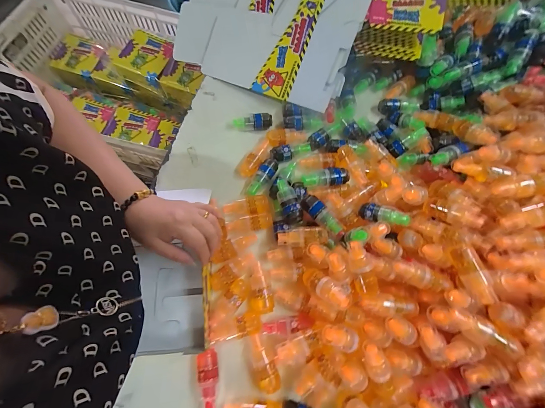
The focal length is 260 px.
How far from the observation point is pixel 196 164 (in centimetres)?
49.7

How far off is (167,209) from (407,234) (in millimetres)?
358

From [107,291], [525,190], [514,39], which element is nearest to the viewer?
[107,291]

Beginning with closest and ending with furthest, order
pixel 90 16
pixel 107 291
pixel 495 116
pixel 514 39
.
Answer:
pixel 107 291, pixel 495 116, pixel 514 39, pixel 90 16

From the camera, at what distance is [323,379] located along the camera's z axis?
13.39 inches

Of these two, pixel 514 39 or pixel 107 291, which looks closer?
pixel 107 291

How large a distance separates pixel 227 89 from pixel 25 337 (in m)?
0.51

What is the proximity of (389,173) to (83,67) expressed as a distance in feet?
3.08

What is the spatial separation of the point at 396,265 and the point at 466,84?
0.41m

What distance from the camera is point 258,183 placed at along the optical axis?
46.7cm

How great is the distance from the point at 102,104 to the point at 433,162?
2.796 feet

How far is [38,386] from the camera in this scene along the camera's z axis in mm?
168

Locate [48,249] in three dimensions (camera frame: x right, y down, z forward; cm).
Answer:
(-18.6, 3.8, 21.3)

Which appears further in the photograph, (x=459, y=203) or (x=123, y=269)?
(x=459, y=203)

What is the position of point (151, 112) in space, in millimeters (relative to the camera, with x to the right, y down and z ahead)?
(-353, -265, 743)

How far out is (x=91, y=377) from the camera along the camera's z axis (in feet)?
0.68

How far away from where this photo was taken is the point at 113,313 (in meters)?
0.26

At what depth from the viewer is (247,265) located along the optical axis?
416mm

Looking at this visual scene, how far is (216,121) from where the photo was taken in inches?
21.09

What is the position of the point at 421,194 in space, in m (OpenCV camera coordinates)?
(0.238, -0.015, 0.409)

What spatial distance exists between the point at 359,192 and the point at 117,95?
810mm

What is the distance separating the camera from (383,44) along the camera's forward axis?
509 mm

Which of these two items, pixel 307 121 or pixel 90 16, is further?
pixel 90 16
